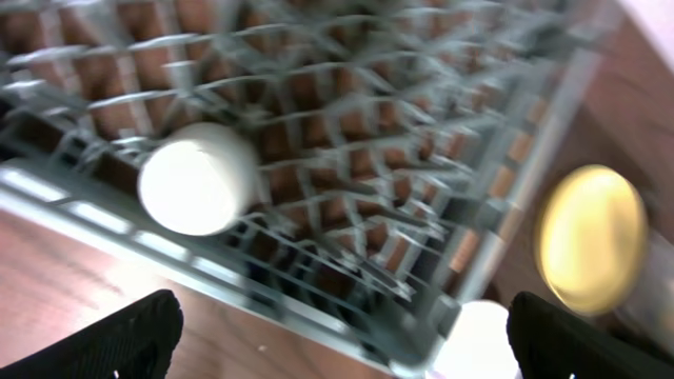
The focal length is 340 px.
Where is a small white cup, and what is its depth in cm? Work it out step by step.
Position in the image: (197, 180)
Edge pixels: (165, 144), (238, 217)
Apparent size = √((238 - 165)² + (217 - 144)²) = 103 px
Actual size ≈ 5.9 cm
Distance from the camera = focal length × actual size / apparent size = 340 × 5.9 / 103 = 19.5 cm
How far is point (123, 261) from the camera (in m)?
0.279
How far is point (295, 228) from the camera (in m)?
0.315
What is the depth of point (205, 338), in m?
0.306
